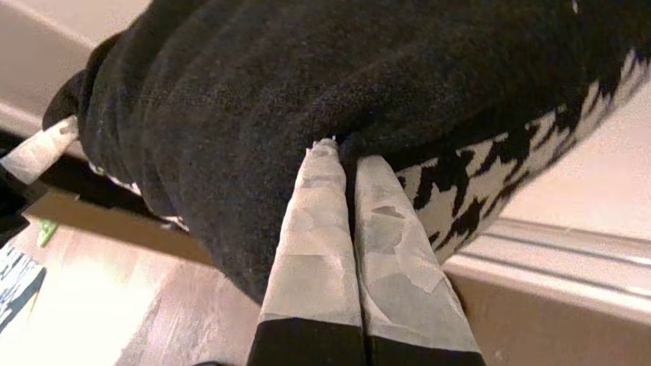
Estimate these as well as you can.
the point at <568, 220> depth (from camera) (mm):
722
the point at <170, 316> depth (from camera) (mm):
1466
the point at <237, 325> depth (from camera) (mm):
1240
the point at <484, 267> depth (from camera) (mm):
787
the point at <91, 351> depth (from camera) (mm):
1715
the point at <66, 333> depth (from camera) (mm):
1918
